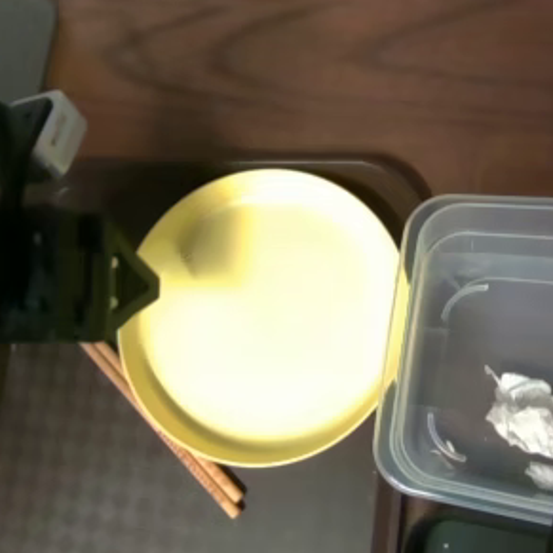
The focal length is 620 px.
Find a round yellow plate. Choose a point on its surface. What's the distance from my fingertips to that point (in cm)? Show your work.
Where the fingertips would meet: at (234, 545), depth ≈ 9.5 cm
Round yellow plate: at (251, 350), depth ≈ 39.4 cm
Forward = object depth - fingertip depth = 39.4 - 9.5 = 29.9 cm
Right of the fingertips ≈ 1.0 cm
Down from the fingertips ≈ -1.4 cm
Distance = sqrt(forward^2 + right^2 + down^2) = sqrt(29.9^2 + 1.0^2 + (-1.4)^2) = 29.9 cm
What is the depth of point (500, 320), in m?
0.35
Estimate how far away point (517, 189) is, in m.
0.36
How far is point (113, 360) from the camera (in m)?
0.42
